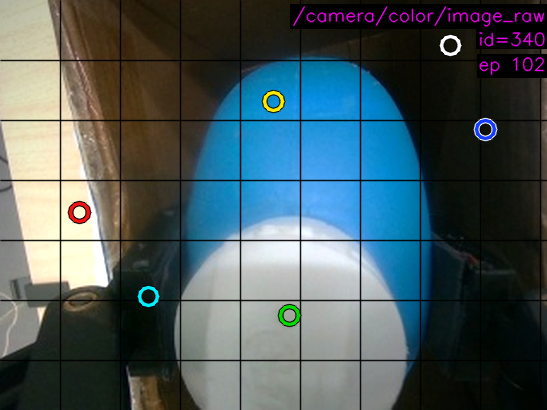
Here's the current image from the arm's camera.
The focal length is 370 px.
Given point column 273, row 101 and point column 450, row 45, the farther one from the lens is point column 450, row 45.
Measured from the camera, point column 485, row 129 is 94mm away.
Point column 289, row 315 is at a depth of 55mm.
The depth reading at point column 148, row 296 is 66mm.
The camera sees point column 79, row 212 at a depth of 297mm.
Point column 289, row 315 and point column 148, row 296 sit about 28mm from each other.
